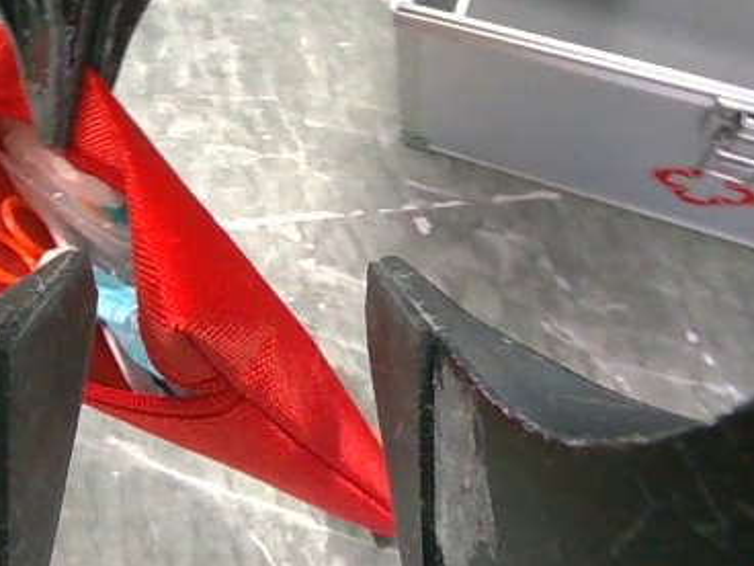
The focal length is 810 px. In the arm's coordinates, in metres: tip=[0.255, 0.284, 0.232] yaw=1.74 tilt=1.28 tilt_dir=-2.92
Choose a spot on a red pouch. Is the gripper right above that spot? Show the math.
Red pouch: pixel (267, 411)
Spot straight below the gripper: (261, 285)
Error right in the image ~ 0.000 m
Error up in the image ~ -0.024 m
Image right, in the arm's axes = (cos(yaw), sin(yaw)) = (cos(1.74), sin(1.74)) = (-0.168, 0.986)
Image up, in the arm's axes = (-sin(yaw), cos(yaw)) = (-0.986, -0.168)
Move = error right * image right + error up * image up = 0.000 * (-0.168, 0.986) + (-0.024) * (-0.986, -0.168) = (0.024, 0.004) m
Target = tip + move = (0.255, 0.284) + (0.024, 0.004) = (0.279, 0.288) m
Distance to move = sqrt(0.024**2 + 0.004**2) = 0.024 m
Lined up (within 0.02 m)? 0.024 >= 0.02, so no
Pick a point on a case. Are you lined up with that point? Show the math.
Case: pixel (648, 1)
Spot straight below the gripper: (261, 285)
Error right in the image ~ 0.156 m
Error up in the image ~ 0.186 m
Image right, in the arm's axes = (cos(yaw), sin(yaw)) = (cos(1.74), sin(1.74)) = (-0.168, 0.986)
Image up, in the arm's axes = (-sin(yaw), cos(yaw)) = (-0.986, -0.168)
Move = error right * image right + error up * image up = 0.156 * (-0.168, 0.986) + 0.186 * (-0.986, -0.168) = (-0.210, 0.123) m
Target = tip + move = (0.255, 0.284) + (-0.210, 0.123) = (0.045, 0.407) m
Distance to move = sqrt((-0.210)**2 + 0.123**2) = 0.243 m
Lined up (within 0.02 m)? 0.243 >= 0.02, so no
